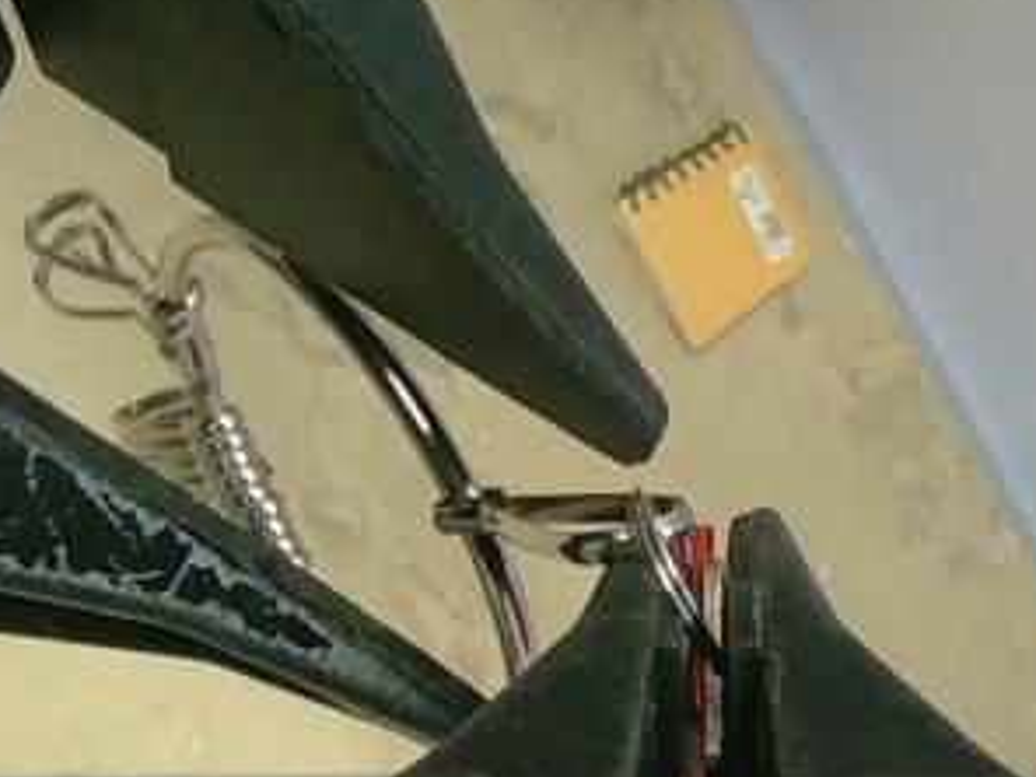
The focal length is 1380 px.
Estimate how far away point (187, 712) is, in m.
0.481
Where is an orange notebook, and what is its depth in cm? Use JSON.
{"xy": [708, 225], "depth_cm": 68.3}
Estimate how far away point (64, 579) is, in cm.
10.1
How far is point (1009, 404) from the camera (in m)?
0.815
